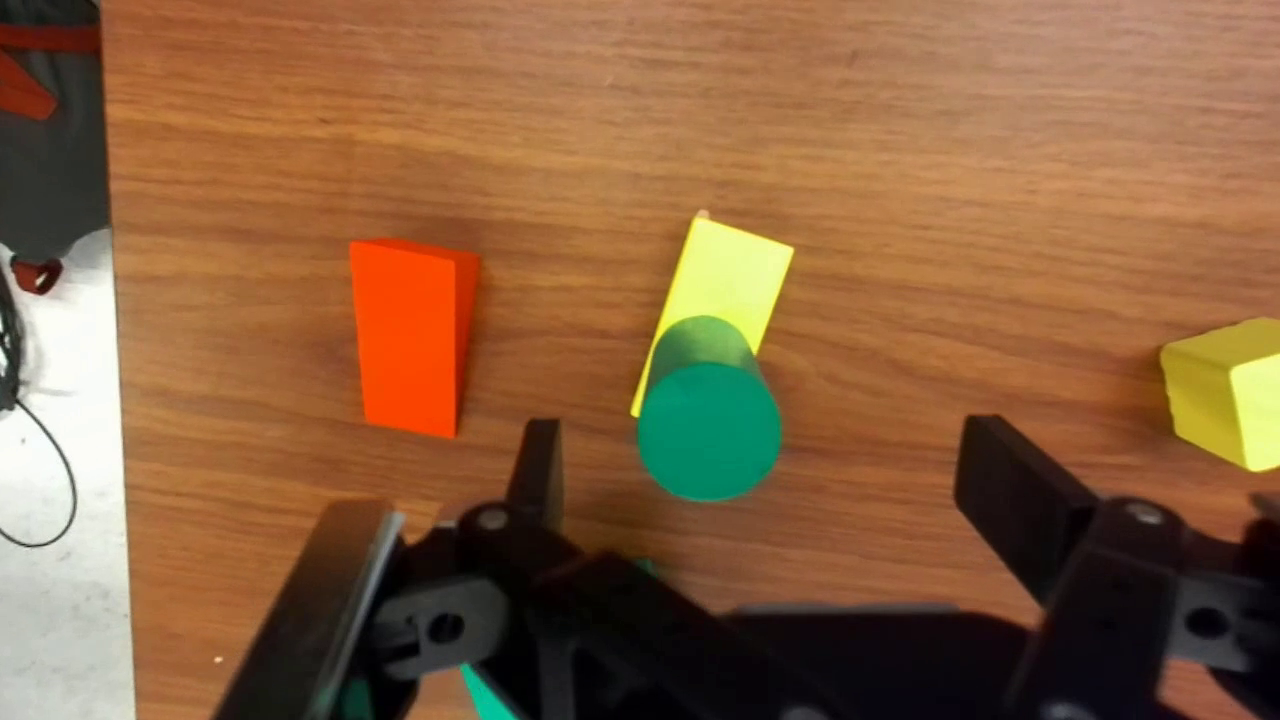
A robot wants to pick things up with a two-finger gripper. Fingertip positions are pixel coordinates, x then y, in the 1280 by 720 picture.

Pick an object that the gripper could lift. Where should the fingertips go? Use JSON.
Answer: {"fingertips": [[338, 323], [501, 358]]}

